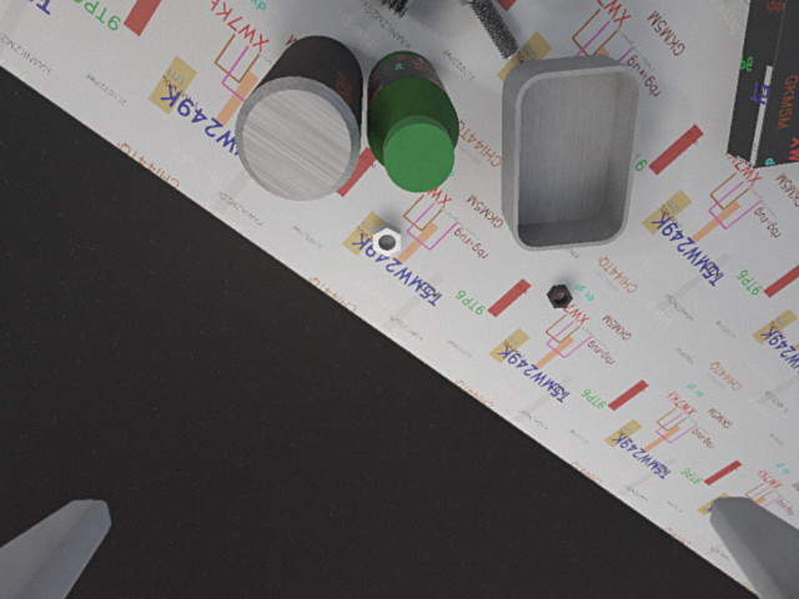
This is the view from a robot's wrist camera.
[INFO] the bottle side-to-side offset from the gripper axis: right by 0.2 cm
[INFO] the nut at pixel x=561, y=301 lateral side relative to the gripper: right
[INFO] L/R offset from the fingertips to the bolt: right by 5.1 cm
[INFO] the can target offset from the fingertips: left by 4.2 cm, up by 5.7 cm and forward by 16.6 cm
